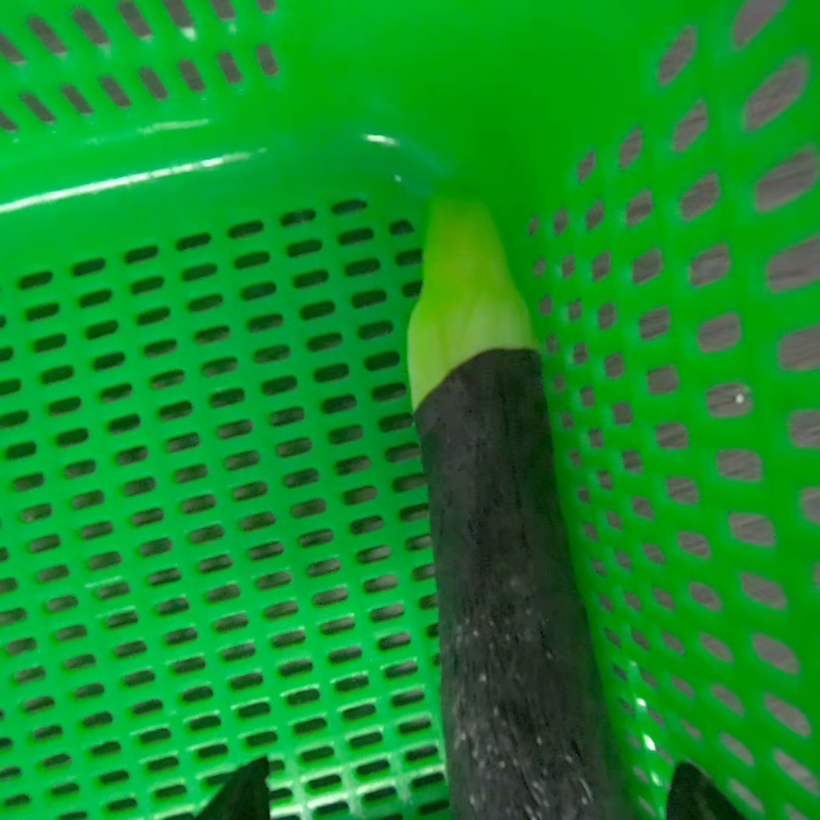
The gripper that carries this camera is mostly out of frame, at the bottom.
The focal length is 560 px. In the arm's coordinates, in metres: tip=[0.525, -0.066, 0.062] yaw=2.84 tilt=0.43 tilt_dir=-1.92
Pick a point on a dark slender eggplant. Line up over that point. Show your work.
Dark slender eggplant: at (511, 616)
Going straight down, the gripper lands at: (479, 766)
Gap right in the picture: about 0.006 m
Gap up in the picture: about 0.025 m
Picture right, in the arm's axes = (cos(yaw), sin(yaw)) = (cos(2.84), sin(2.84)) = (-0.955, 0.297)
Picture up, in the arm's axes = (-sin(yaw), cos(yaw)) = (-0.297, -0.955)
Move = gap right * picture right + gap up * picture up = 0.006 * (-0.955, 0.297) + 0.025 * (-0.297, -0.955) = (-0.013, -0.022) m
Target = tip + move = (0.525, -0.066) + (-0.013, -0.022) = (0.512, -0.088) m
Distance to move = sqrt((-0.013)^2 + (-0.022)^2) = 0.026 m
Lined up to begin with (within 0.02 m)? 0.026 >= 0.02, so no
